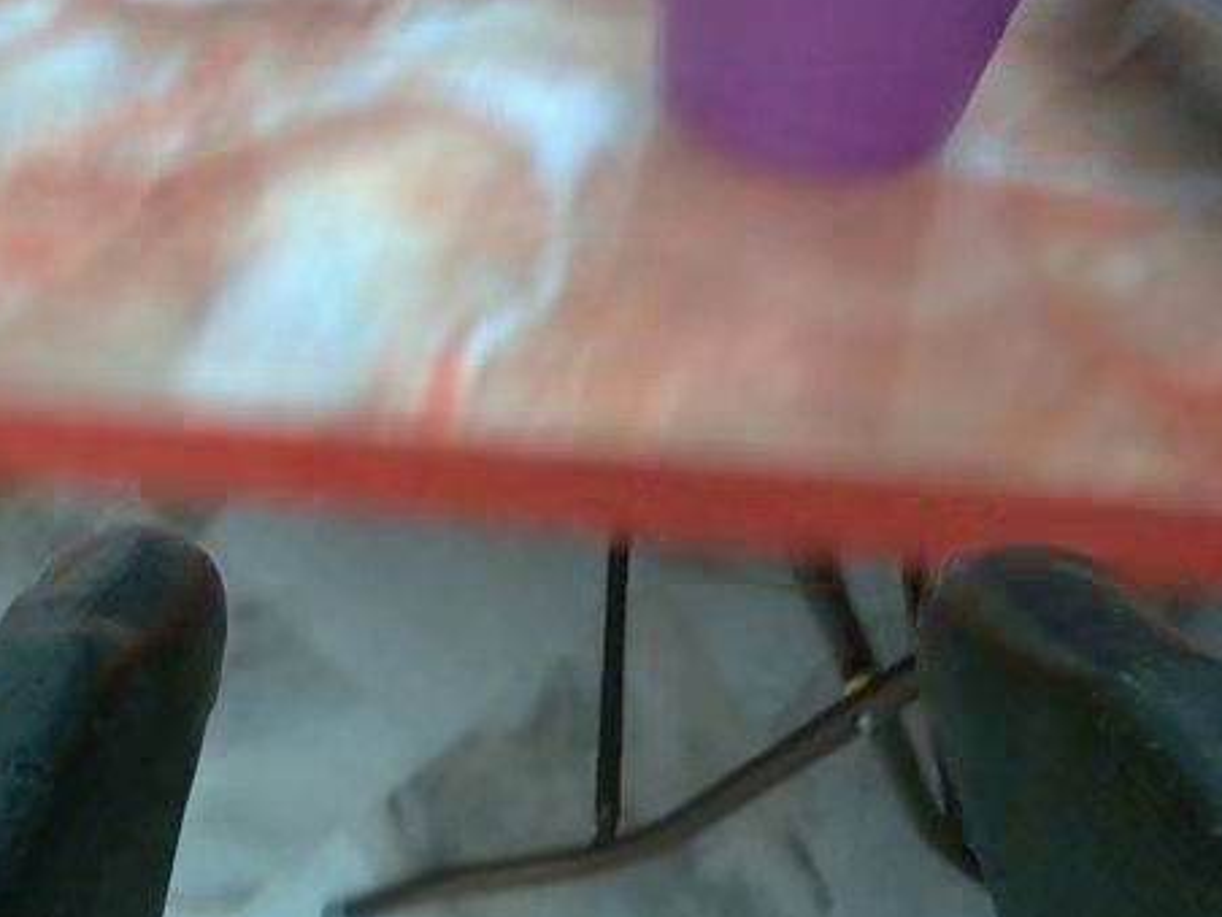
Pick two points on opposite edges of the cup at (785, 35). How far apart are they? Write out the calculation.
Physical size ≈ 5.6 cm
Edge pixels: (663, 35), (1001, 35)
Size in the image = 1001 - 663 = 338 px
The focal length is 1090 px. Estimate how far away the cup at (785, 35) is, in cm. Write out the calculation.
Distance from the camera = focal length · physical size / size in the image = 1090 · 5.6 / 338 = 18.1 cm
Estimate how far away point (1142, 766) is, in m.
0.069
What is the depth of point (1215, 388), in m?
0.164
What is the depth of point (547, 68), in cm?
23.0
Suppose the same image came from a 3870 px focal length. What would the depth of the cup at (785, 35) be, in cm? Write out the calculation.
Distance from the camera = focal length · physical size / size in the image = 3870 · 5.6 / 338 = 64.1 cm
